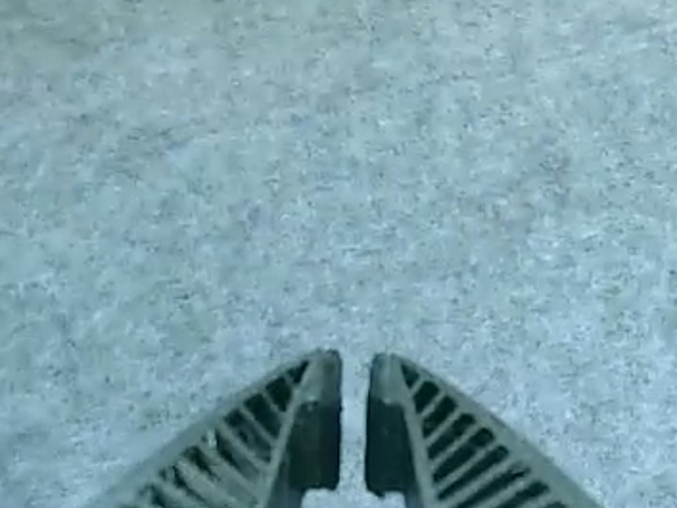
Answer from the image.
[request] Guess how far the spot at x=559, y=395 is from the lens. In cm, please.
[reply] About 28.1 cm.
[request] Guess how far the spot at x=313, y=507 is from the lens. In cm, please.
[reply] About 25.9 cm.
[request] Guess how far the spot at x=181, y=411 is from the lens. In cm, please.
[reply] About 26.7 cm.
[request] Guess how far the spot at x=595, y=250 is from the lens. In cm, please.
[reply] About 30.8 cm.
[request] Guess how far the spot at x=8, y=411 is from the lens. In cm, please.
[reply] About 26.1 cm.
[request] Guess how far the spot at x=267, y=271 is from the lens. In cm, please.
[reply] About 29.0 cm.
